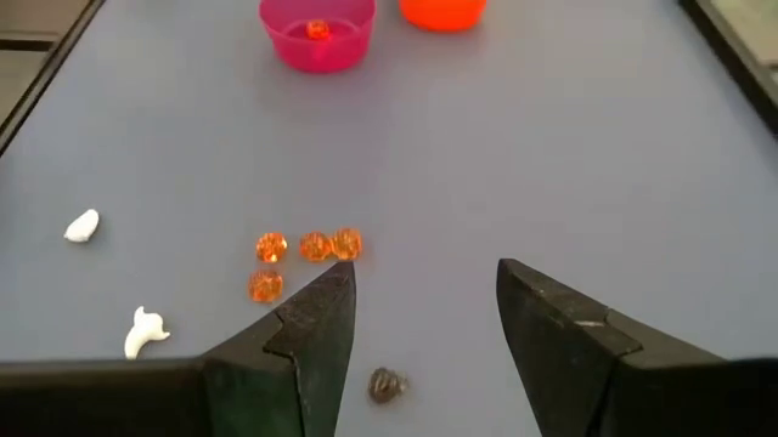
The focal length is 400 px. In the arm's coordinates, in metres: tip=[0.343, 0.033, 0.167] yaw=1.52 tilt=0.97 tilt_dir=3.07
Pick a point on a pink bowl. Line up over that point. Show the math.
Pink bowl: at (315, 29)
Going straight down, the gripper lands at: (396, 402)
Gap right in the picture ≈ -0.086 m
Gap up in the picture ≈ 0.364 m
Picture right, in the arm's axes = (cos(yaw), sin(yaw)) = (cos(1.52), sin(1.52)) = (0.051, 0.999)
Picture up, in the arm's axes = (-sin(yaw), cos(yaw)) = (-0.999, 0.051)
Move = gap right × picture right + gap up × picture up = -0.086 × (0.051, 0.999) + 0.364 × (-0.999, 0.051) = (-0.368, -0.067) m
Goal = tip + move = (0.343, 0.033) + (-0.368, -0.067) = (-0.025, -0.034) m
Length of the move = √((-0.368)² + (-0.067)²) = 0.374 m
Lined up before the move (within 0.02 m)? 0.374 ≥ 0.02, so no
